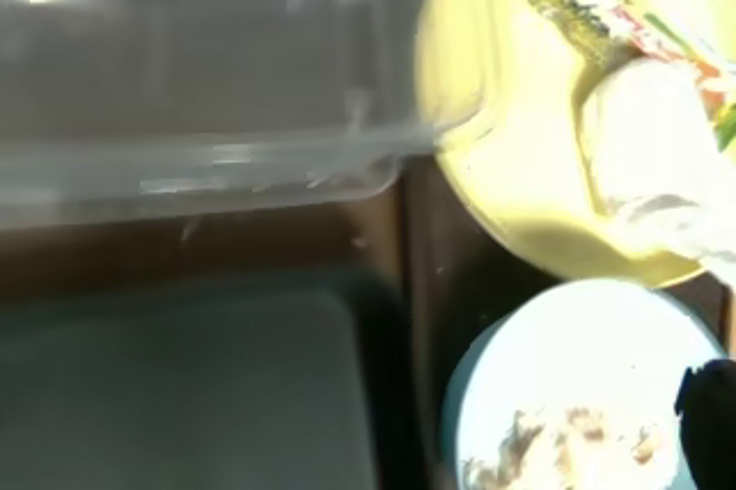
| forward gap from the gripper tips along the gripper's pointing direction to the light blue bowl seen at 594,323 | 16.9cm |
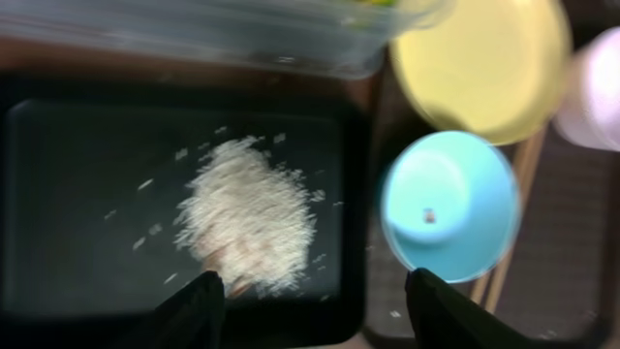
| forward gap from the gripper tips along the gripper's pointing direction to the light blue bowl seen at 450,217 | 17.6cm |
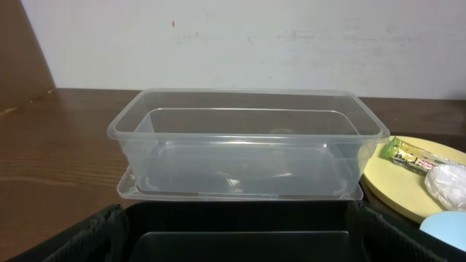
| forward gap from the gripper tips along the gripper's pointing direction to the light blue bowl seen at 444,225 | 9.5cm |
